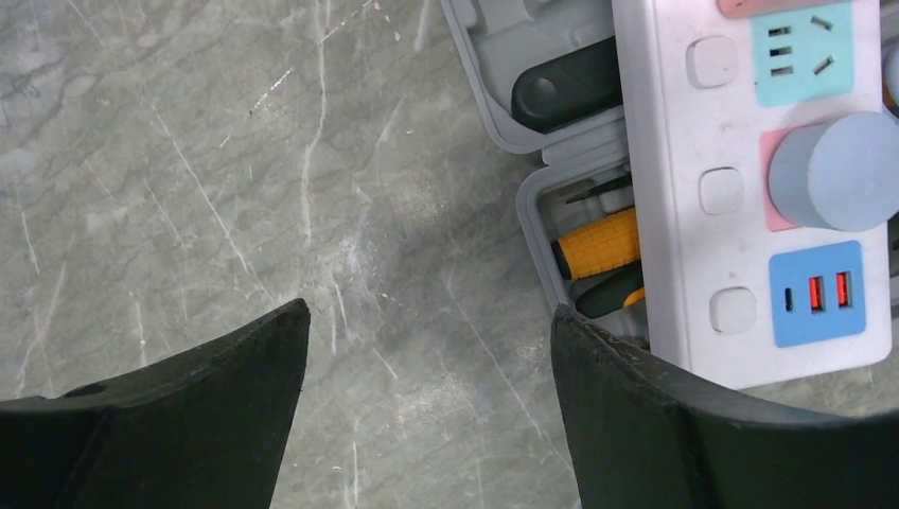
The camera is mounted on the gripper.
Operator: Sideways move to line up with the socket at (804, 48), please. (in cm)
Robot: 12.2 to the right
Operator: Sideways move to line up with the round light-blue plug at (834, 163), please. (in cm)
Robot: 12.3 to the right
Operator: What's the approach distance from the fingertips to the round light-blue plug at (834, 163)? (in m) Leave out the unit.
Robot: 0.029
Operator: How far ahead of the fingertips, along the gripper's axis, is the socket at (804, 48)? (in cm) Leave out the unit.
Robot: 6.7
